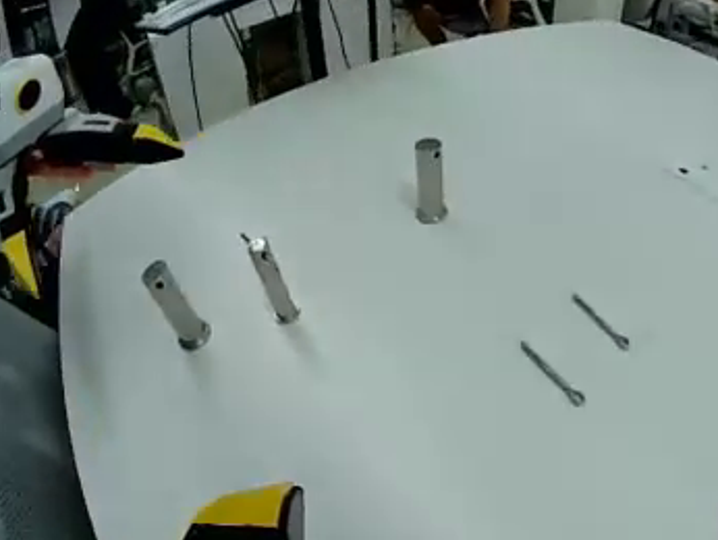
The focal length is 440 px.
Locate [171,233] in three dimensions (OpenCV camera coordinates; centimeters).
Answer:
(-18.4, -3.6, 39.7)

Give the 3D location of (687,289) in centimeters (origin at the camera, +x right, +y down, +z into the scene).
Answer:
(22.8, 1.1, 24.6)

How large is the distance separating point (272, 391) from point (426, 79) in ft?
1.529

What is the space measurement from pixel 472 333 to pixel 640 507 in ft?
0.465

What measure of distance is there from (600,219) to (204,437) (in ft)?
1.076

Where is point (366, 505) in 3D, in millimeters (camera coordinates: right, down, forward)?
(-3, 115, 198)

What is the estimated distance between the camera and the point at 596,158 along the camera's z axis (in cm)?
37.4

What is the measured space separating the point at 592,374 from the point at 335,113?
42.0 cm

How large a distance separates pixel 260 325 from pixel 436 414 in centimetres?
13.6

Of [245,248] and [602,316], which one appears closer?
[602,316]

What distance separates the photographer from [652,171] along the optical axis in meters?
0.351

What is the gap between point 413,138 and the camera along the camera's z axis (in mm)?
440

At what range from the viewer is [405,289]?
0.293 m

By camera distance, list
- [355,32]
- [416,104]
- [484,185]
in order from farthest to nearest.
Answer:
1. [355,32]
2. [416,104]
3. [484,185]

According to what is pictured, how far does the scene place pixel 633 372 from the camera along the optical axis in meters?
0.214

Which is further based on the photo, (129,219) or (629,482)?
(129,219)

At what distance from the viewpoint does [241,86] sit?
6.150 ft

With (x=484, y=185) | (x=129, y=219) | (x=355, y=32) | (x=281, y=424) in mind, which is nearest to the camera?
(x=281, y=424)

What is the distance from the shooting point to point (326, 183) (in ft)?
1.317

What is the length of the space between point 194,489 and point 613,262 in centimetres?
31.5

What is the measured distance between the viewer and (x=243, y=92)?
74.81 inches

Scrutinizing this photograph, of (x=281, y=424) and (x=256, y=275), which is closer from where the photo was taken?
(x=281, y=424)

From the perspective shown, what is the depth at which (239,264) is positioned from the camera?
344 mm
